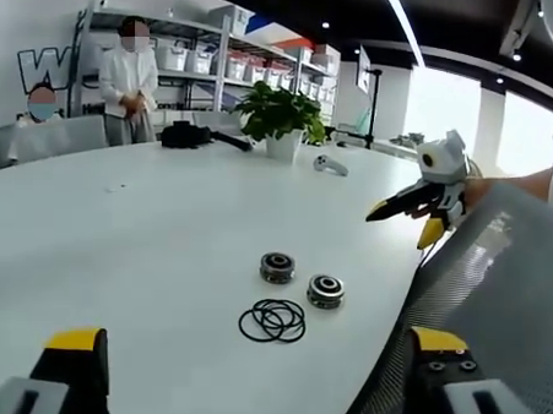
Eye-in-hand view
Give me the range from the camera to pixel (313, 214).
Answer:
51.5 cm or so.
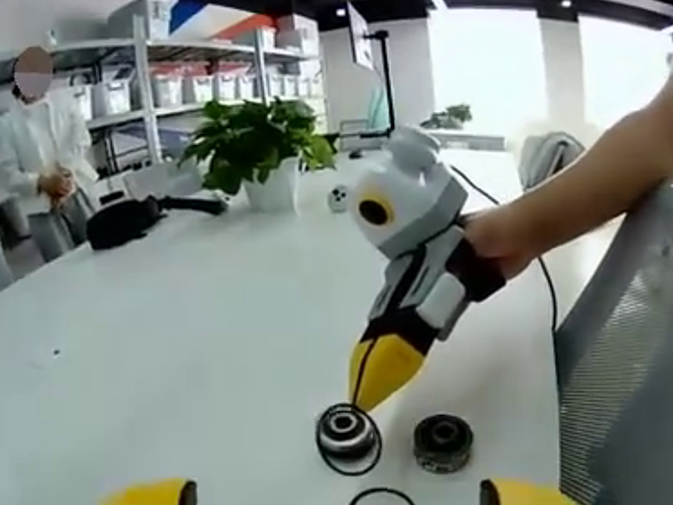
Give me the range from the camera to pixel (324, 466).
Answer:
23.7 cm or so.
